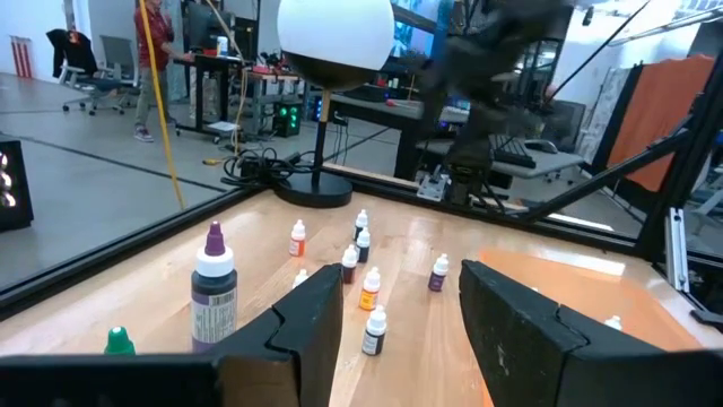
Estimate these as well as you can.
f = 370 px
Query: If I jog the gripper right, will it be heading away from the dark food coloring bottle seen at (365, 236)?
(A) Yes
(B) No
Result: (A) Yes
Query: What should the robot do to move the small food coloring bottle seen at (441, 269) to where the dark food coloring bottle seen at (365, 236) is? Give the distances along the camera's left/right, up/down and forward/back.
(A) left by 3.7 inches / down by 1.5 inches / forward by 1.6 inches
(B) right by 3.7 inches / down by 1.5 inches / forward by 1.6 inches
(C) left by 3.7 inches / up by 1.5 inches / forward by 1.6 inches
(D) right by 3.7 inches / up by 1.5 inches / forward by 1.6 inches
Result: (C) left by 3.7 inches / up by 1.5 inches / forward by 1.6 inches
